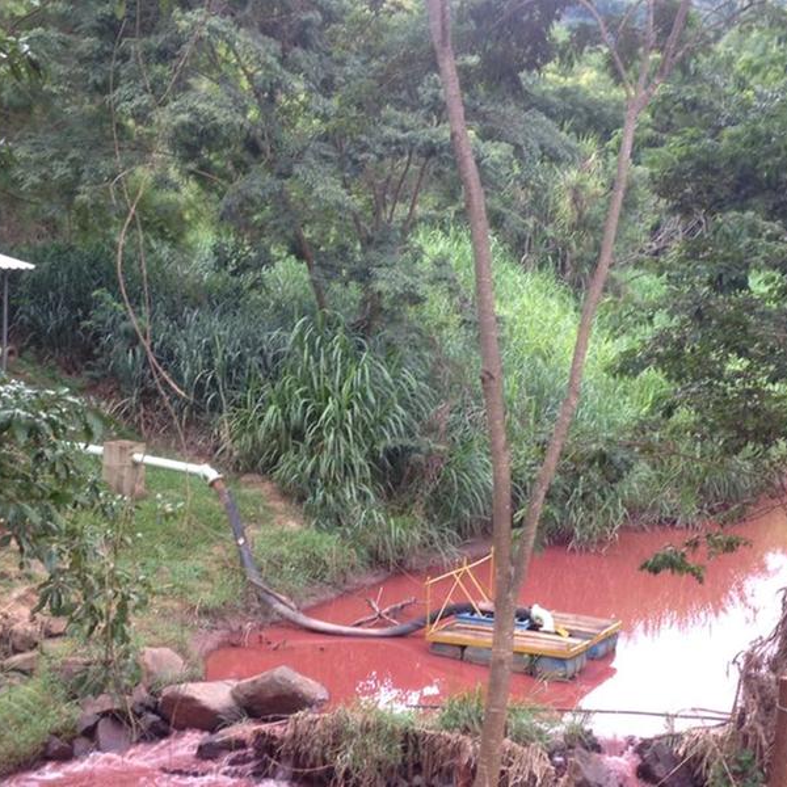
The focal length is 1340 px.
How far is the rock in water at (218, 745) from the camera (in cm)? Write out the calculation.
Opposite edges: (196, 756), (244, 738)
Physical size: about 28.9 cm
Apparent size = sqrt((244 - 196)^2 + (756 - 738)^2) = 51 px
Distance = focal length * physical size / apparent size = 1340 * 28.9 / 51 = 759.3 cm
